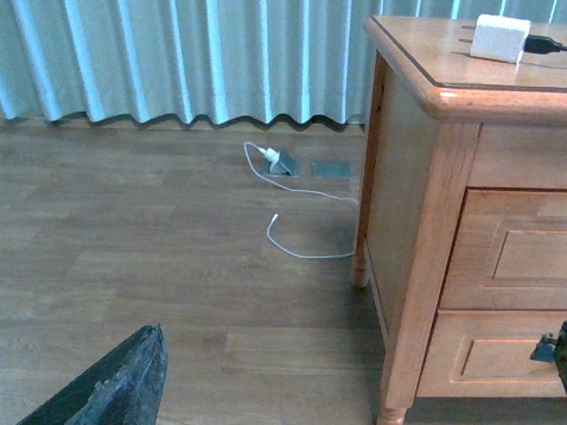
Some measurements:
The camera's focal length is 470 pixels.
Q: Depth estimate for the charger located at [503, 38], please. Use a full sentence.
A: From the lens, the charger located at [503, 38] is about 44.4 centimeters away.
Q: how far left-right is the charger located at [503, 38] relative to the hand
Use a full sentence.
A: The TCP must translate sideways to align with the charger located at [503, 38], by 17.8 centimeters right.
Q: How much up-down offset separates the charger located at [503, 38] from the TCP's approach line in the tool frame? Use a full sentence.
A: To line the gripper up with the charger located at [503, 38] in its own frame, it must move 2.0 centimeters up.
